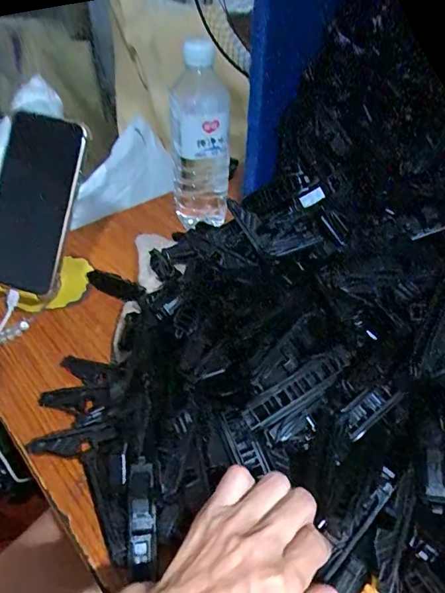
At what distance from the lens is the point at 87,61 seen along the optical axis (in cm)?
128.6

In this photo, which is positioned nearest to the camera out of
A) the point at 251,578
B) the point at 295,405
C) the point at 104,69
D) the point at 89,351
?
the point at 251,578

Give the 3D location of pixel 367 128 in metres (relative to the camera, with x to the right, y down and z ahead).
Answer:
(0.138, -0.160, 0.426)

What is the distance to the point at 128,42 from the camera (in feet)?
3.54

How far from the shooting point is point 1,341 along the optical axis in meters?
0.42

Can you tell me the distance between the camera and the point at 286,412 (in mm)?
289

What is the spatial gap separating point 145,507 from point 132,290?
23.1 cm

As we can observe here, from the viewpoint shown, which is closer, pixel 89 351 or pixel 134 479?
pixel 134 479

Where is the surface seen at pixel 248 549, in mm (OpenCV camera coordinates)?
(13, 129, 228)

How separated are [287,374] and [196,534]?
11.0 centimetres

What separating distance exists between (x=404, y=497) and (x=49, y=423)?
271mm

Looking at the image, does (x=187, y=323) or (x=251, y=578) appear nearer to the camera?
(x=251, y=578)

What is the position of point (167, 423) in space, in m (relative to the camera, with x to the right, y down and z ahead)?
(-0.039, 0.092, 0.324)

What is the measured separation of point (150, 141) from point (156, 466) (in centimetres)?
73.2

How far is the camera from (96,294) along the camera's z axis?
0.47 meters

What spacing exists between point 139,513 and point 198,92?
1.394 feet

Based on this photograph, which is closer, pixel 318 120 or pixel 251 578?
pixel 251 578

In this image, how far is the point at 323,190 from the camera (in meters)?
0.39

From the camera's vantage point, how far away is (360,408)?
302mm

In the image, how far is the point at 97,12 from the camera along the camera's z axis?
149.3 centimetres

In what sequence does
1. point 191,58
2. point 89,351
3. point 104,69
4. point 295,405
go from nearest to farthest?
point 295,405 → point 89,351 → point 191,58 → point 104,69

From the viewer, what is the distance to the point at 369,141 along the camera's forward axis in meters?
0.41

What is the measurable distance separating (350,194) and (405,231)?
5.8 centimetres
